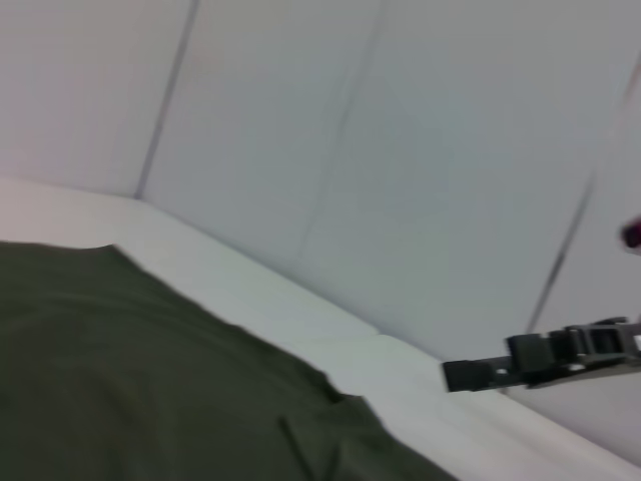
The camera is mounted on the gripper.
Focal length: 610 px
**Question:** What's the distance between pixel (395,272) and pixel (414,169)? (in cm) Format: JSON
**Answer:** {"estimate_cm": 15.8}

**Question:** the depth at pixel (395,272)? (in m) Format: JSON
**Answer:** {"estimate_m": 0.928}

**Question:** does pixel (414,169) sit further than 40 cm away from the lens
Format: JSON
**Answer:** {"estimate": true}

